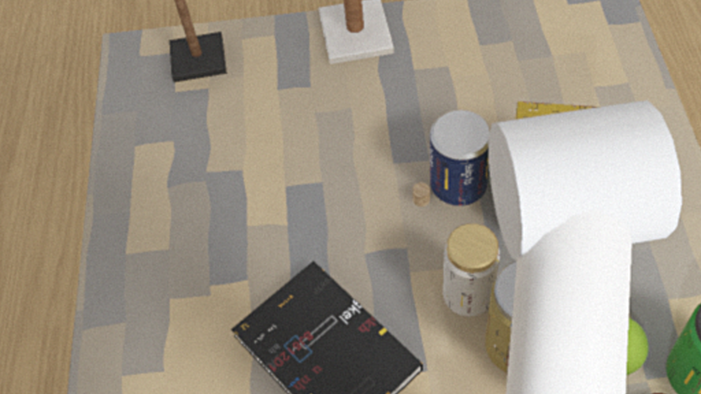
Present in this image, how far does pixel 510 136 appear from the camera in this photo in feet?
1.560

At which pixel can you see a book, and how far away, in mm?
[327, 353], 979 mm

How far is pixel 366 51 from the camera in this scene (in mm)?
1231

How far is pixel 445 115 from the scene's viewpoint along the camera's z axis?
103.6 cm

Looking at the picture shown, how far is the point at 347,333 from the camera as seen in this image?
990mm

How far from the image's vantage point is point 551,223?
46.8 cm

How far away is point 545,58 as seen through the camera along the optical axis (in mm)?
1220

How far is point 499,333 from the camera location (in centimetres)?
90.1

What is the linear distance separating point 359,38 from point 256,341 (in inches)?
18.87

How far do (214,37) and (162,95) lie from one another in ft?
0.380

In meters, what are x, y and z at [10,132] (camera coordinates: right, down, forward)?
(-0.787, -0.152, 2.052)

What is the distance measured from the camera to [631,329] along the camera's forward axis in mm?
923

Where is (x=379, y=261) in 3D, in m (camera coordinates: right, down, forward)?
(0.036, 0.079, 1.059)

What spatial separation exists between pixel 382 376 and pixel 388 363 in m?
0.017
